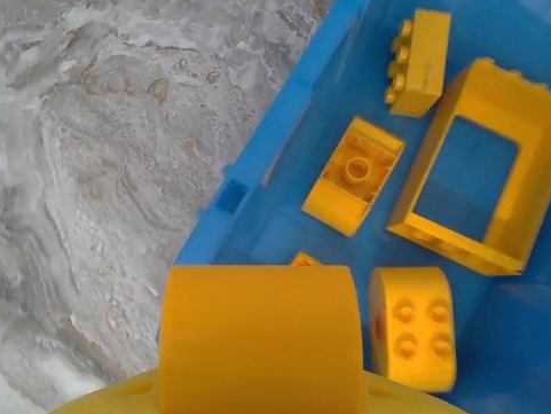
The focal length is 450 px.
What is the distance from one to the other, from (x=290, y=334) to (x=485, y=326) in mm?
204

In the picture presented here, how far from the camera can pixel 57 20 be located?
283 millimetres

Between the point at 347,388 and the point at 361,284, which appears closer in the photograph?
the point at 347,388

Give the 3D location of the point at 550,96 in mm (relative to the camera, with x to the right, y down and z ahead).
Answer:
(145, -58, 246)

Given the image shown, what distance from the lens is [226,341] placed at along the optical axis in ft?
0.210

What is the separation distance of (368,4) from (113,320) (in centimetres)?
20.5

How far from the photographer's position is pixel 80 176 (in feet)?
0.871

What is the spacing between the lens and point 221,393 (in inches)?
2.48

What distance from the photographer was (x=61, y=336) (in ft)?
0.813

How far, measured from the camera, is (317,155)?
0.267 meters

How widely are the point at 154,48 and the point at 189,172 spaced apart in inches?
3.28

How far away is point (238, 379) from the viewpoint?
6.3 cm

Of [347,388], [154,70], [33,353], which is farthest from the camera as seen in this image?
[154,70]

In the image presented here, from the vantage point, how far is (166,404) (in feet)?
0.209

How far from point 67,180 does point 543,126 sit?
11.00 inches

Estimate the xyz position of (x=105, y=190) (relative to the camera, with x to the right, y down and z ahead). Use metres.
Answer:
(-0.101, -0.010, 0.264)

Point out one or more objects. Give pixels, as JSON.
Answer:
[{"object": "blue bin", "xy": [292, 138]}]

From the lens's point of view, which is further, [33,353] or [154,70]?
[154,70]
